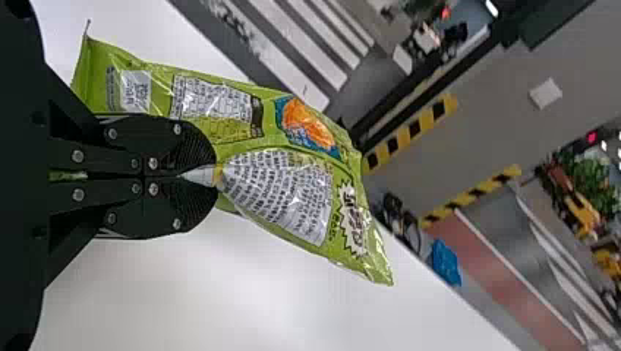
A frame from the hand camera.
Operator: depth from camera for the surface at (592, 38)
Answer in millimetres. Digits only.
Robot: 1628
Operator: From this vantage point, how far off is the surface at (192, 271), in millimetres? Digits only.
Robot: 325
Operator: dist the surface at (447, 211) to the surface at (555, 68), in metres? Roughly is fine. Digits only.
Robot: 1.11
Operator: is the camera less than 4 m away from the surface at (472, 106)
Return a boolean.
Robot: True
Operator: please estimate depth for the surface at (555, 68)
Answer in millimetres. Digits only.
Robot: 1730
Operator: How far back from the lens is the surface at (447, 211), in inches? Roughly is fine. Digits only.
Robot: 92
